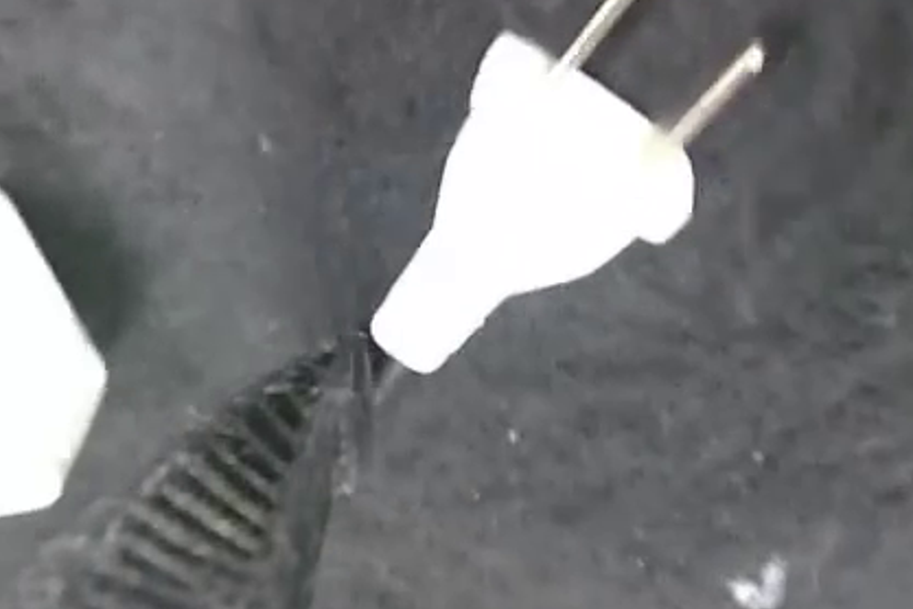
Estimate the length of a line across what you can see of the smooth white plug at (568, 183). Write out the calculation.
Actual span ≈ 2.8 cm
Opposite edges: (457, 131), (675, 234)
Span in pixels = √((675 − 457)² + (234 − 131)²) = 241 px
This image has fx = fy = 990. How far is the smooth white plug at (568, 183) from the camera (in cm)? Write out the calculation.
Distance from the camera = focal length × actual span / span in pixels = 990 × 2.8 / 241 = 11.5 cm
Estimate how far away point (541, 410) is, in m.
0.127
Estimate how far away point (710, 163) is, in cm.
10.7
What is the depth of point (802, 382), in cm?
12.5
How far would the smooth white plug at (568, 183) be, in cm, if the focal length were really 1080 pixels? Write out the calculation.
Distance from the camera = focal length × actual span / span in pixels = 1080 × 2.8 / 241 = 12.5 cm
